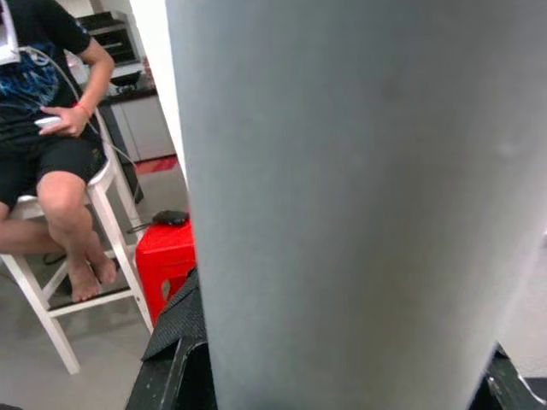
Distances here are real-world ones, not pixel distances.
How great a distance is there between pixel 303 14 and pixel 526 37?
2.6 cm

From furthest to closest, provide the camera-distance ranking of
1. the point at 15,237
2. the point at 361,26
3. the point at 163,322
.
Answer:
1. the point at 15,237
2. the point at 163,322
3. the point at 361,26

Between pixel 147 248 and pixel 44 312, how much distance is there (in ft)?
1.41

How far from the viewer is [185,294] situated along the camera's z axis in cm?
7.8

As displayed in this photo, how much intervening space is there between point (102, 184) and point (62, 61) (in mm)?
376

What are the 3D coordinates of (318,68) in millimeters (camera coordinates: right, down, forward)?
(5, -16, 42)

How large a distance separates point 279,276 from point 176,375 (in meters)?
0.03

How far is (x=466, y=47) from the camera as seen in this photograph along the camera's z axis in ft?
0.13

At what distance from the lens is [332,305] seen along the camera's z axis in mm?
52

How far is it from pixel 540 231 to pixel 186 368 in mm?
63

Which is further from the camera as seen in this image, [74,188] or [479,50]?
[74,188]

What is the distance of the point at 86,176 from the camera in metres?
1.02

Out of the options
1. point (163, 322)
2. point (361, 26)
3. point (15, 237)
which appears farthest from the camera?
point (15, 237)

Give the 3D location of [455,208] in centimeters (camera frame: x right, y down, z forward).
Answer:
(2.4, 0.1, 4.6)

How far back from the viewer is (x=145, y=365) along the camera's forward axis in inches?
2.54

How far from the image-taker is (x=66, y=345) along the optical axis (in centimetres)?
116.3

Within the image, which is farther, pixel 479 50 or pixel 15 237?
pixel 15 237

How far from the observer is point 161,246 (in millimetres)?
1017

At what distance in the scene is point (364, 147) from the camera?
0.04 m

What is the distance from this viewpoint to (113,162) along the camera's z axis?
120.9 cm

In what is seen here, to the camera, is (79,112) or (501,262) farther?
(79,112)

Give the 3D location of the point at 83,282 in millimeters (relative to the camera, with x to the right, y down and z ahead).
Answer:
(-614, 262, 1102)

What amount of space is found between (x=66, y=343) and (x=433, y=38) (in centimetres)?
143.4
